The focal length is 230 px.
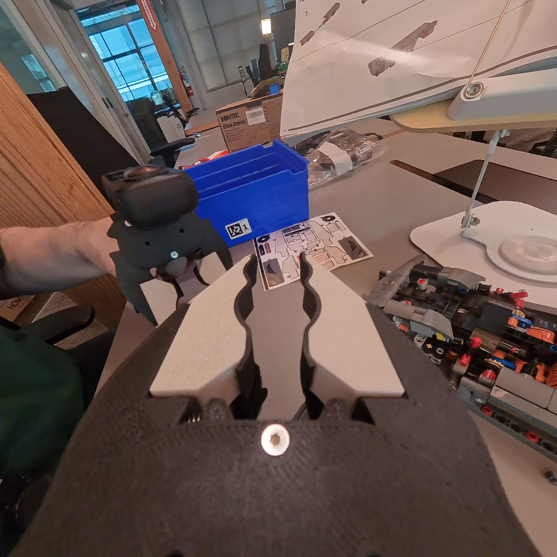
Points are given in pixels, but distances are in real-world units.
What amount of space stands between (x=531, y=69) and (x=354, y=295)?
0.215m

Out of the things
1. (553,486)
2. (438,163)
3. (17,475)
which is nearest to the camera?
(553,486)

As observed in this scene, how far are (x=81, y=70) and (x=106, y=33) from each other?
163.5 cm

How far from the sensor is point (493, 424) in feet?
0.566

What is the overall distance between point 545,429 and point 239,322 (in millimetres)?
198

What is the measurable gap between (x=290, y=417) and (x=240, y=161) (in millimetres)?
508

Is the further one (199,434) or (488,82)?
(488,82)

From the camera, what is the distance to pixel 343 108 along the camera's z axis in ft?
0.804

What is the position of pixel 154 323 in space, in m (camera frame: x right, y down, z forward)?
(-0.110, 0.040, 0.208)

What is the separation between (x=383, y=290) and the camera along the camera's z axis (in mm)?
233

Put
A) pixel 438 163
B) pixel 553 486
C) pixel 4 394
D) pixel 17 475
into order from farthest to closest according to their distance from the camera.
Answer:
pixel 438 163
pixel 4 394
pixel 17 475
pixel 553 486

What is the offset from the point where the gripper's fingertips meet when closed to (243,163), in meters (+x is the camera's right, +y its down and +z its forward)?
(-0.079, -0.244, 0.374)

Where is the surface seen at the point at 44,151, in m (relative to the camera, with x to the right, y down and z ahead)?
(-0.493, -0.268, 0.493)

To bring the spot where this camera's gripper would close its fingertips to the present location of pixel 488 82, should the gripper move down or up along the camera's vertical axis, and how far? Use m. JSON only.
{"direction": "up", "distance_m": 0.126}

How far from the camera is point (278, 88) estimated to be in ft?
2.442

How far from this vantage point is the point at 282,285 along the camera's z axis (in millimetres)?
330

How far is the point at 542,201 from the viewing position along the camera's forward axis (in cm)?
32.9

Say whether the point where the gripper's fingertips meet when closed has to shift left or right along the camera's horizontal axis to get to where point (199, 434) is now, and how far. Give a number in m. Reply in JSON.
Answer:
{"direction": "left", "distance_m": 0.017}

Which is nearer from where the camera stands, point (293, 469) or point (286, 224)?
point (293, 469)

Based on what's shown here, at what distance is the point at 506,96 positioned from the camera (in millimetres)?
164

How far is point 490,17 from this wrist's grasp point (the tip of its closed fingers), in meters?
0.238

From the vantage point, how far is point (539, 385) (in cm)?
14.6

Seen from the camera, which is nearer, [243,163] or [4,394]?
[4,394]

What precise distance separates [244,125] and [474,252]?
803mm

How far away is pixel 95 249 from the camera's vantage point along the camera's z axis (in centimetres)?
24.8

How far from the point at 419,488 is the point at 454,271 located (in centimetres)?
22.5

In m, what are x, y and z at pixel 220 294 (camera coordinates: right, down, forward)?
(-0.024, 0.007, 0.097)
